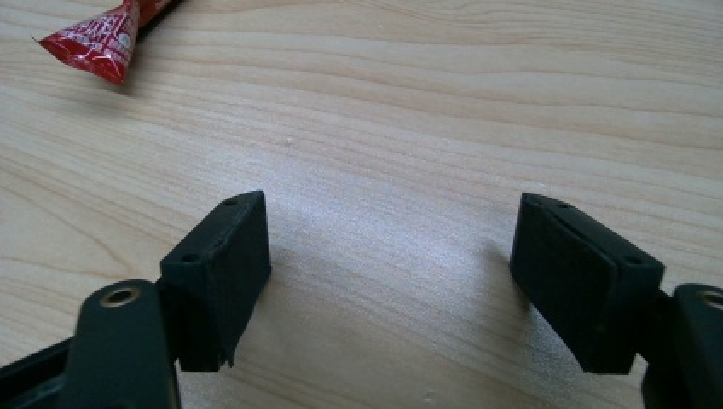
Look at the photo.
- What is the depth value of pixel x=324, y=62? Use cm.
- 14.3 cm
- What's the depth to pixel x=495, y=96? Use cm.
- 13.5 cm
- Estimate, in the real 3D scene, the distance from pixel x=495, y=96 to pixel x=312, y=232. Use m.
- 0.084 m
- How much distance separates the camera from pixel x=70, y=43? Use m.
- 0.119 m
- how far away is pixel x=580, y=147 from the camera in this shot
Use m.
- 0.125 m
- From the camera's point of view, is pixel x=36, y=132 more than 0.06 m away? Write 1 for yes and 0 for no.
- 1
